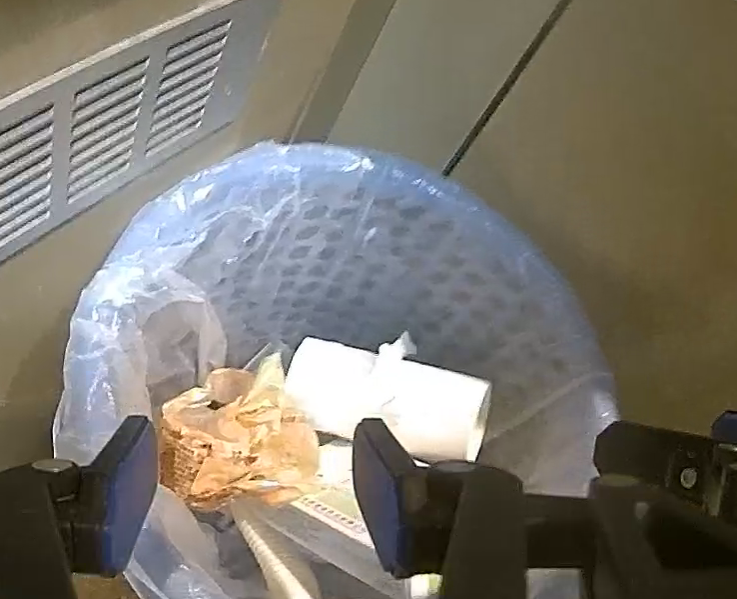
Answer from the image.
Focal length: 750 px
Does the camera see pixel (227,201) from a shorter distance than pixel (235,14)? no
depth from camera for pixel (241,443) around 345 mm
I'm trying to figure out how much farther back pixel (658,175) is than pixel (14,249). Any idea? around 73 mm
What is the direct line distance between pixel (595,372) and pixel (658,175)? around 99 mm
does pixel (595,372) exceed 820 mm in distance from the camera no
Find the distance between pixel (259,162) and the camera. around 329 mm
